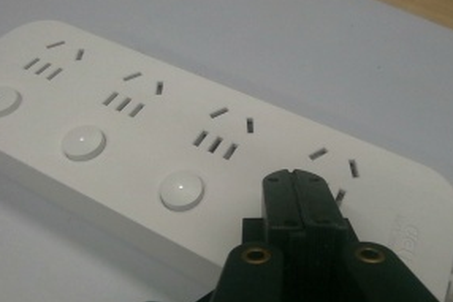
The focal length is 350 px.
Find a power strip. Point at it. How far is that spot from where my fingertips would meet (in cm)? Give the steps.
Where the fingertips would meet: at (280, 198), depth ≈ 11.2 cm
Power strip: at (138, 143), depth ≈ 12.4 cm
Forward = object depth − fingertip depth = 12.4 − 11.2 = 1.2 cm
Right of the fingertips ≈ -5.0 cm
Down from the fingertips ≈ -1.9 cm
Distance = √(forward² + right² + down²) = √(1.2² + (-5.0)² + (-1.9)²) = 5.5 cm
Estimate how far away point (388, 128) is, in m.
0.176
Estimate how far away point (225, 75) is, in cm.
19.2
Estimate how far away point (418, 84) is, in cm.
19.5
